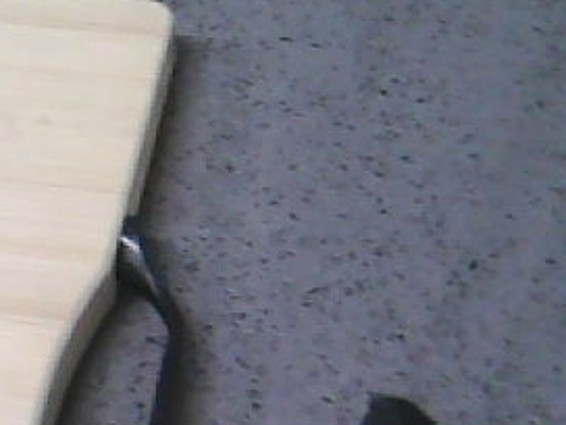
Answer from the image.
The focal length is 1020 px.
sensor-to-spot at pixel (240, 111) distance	305 millimetres
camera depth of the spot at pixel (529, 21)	336 millimetres
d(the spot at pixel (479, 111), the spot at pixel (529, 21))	46 millimetres
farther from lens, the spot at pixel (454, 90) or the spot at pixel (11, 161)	the spot at pixel (454, 90)
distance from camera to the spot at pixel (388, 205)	285 millimetres
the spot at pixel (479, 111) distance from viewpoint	310 millimetres
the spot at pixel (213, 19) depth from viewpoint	331 millimetres
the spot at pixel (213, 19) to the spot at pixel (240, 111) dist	43 millimetres
